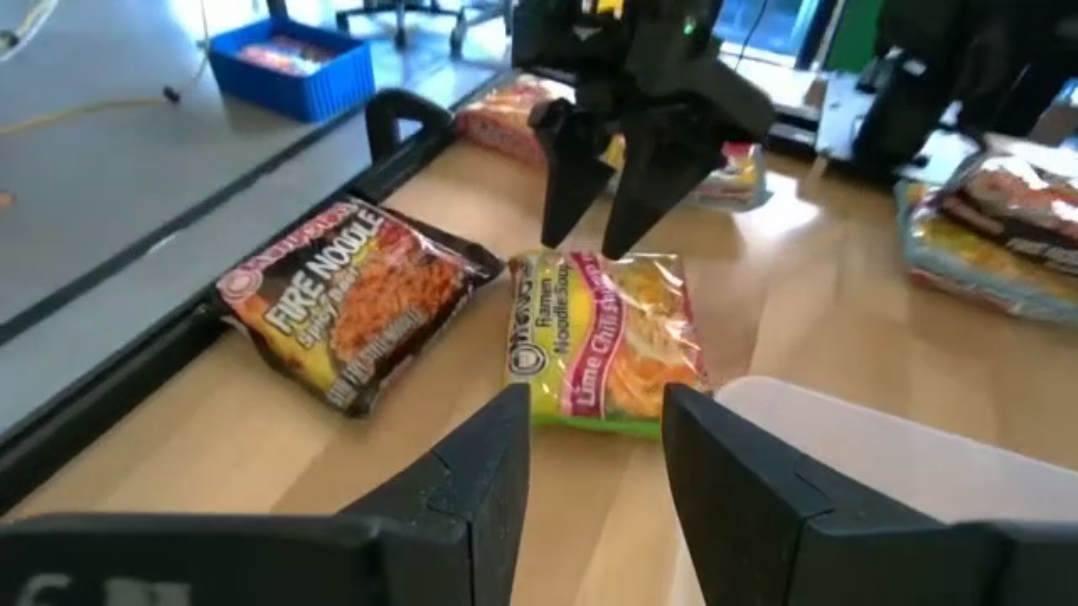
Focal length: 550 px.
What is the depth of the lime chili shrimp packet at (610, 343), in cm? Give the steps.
Actual size ~ 10.3 cm
Edges: (509, 341), (699, 345)
Size in pixels = sqrt((699 - 509)**2 + (345 - 341)**2) = 190 px
Distance from the camera = focal length * actual size / size in pixels = 550 * 10.3 / 190 = 29.8 cm
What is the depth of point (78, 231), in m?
1.65
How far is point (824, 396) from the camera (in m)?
0.32
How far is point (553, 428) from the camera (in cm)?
29.0
